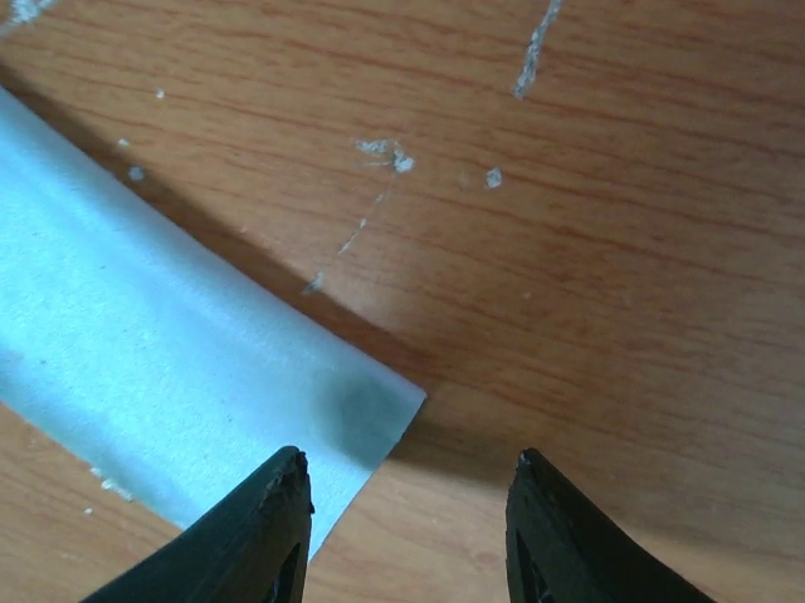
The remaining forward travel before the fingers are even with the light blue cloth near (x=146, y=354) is 2.4 centimetres.
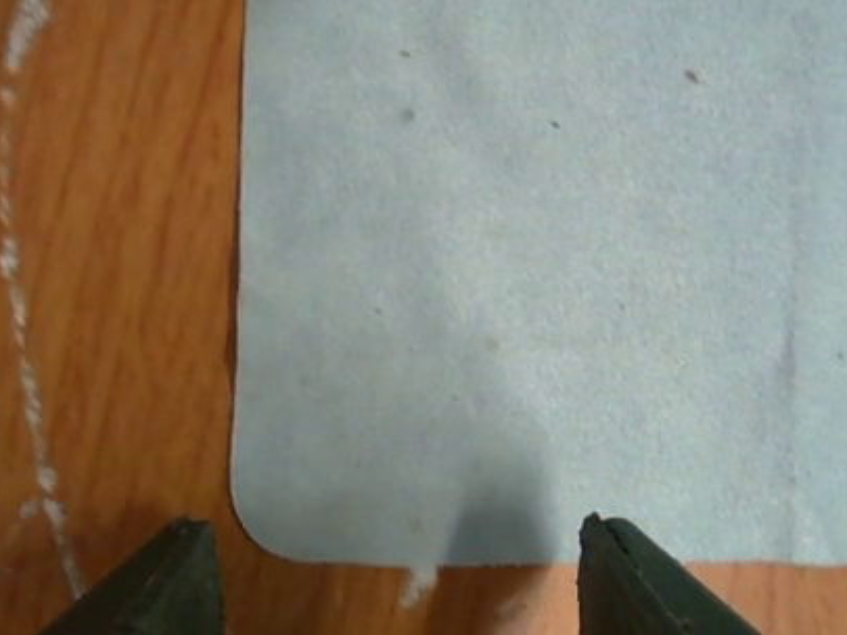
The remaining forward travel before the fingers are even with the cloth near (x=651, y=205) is 2.7 centimetres.
